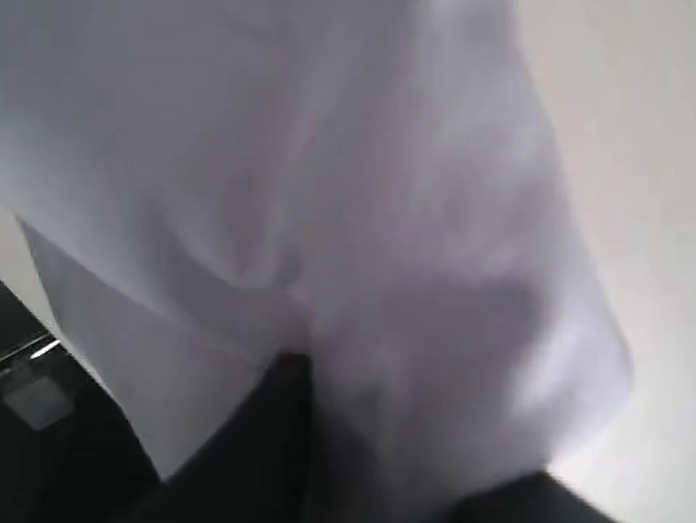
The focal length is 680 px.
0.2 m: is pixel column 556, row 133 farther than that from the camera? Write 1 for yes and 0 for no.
1
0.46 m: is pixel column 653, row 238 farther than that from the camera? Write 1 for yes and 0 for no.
0
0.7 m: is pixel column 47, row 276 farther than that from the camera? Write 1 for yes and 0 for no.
0
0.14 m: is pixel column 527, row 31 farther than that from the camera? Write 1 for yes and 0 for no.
1
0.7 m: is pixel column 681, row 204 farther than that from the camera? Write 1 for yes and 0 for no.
0
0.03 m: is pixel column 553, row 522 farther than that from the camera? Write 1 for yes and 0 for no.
1
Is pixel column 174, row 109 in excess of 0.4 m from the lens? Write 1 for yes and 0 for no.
0
